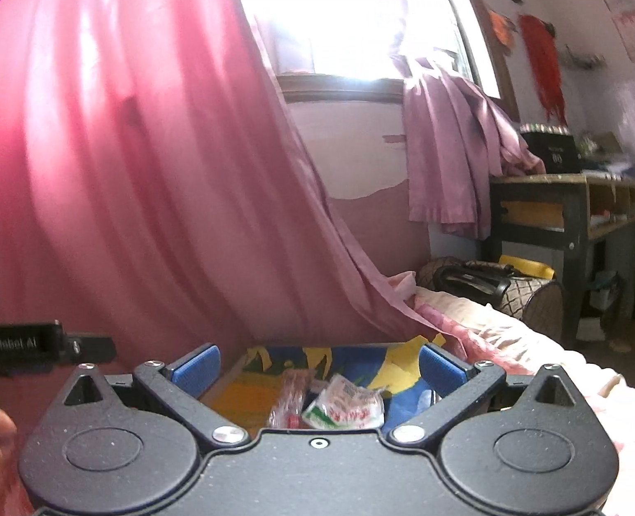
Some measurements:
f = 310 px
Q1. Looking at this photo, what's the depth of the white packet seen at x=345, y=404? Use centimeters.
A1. 37.2

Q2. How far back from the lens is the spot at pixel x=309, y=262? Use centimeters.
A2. 57.0

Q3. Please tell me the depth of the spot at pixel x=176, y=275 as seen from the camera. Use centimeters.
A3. 56.4

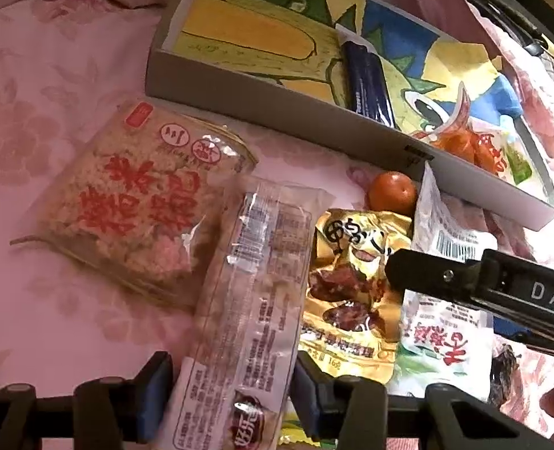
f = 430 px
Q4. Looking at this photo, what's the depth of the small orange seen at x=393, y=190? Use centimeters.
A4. 26.2

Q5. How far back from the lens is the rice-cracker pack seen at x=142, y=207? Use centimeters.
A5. 17.8

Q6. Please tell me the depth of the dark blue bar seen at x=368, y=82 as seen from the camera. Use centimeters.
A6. 34.0

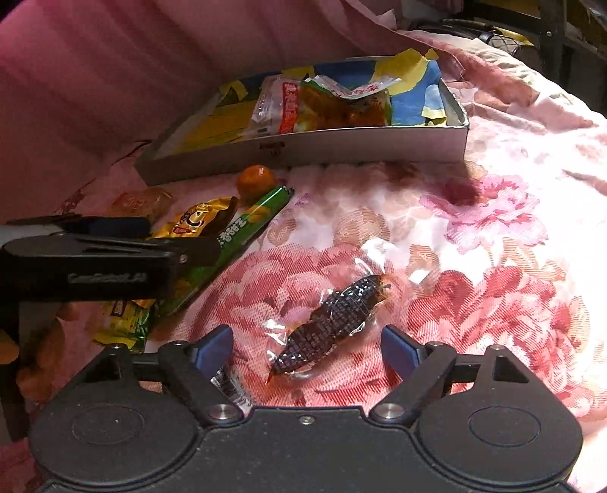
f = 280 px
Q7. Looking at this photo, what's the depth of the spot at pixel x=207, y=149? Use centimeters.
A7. 24.8

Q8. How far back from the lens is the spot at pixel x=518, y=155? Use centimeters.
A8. 22.3

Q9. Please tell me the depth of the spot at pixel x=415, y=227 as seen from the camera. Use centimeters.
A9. 19.2

